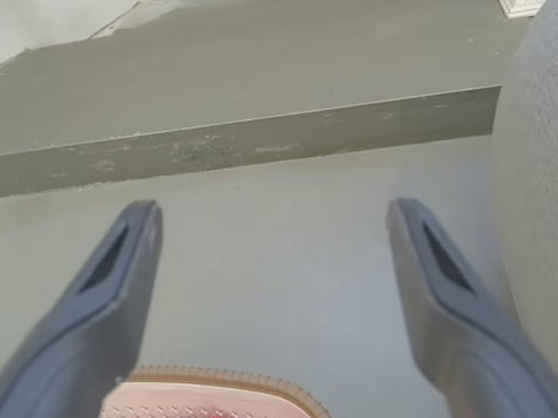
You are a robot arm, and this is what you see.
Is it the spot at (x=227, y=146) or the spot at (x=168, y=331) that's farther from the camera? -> The spot at (x=227, y=146)
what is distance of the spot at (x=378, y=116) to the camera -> 65 centimetres
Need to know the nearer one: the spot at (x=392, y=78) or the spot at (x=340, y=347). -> The spot at (x=340, y=347)
